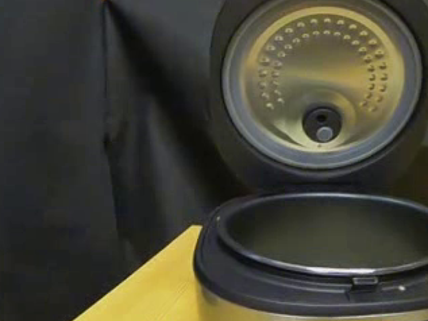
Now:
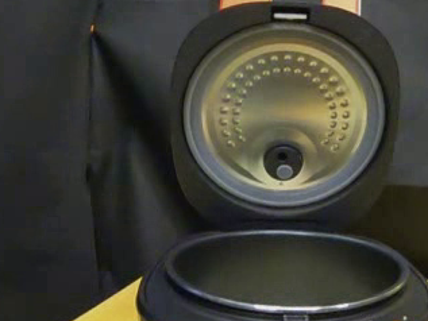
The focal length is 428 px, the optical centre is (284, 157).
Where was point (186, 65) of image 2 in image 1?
[226, 29]
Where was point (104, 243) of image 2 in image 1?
[124, 213]
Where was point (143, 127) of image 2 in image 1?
[162, 94]
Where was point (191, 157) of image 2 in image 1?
[229, 121]
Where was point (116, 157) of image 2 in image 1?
[134, 125]
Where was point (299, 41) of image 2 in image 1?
[339, 4]
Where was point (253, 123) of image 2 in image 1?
[292, 86]
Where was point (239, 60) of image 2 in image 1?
[278, 23]
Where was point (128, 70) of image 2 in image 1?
[144, 37]
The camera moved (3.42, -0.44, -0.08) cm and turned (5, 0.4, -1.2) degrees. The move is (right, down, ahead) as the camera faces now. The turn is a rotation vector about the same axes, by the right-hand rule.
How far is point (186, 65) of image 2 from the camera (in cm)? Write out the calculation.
In image 1: (226, 29)
Lens distortion: too large to triangulate
Depth ≈ 36.1 cm
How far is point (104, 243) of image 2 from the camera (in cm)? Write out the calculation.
In image 1: (124, 213)
Lens distortion: too large to triangulate
Depth ≈ 80.3 cm
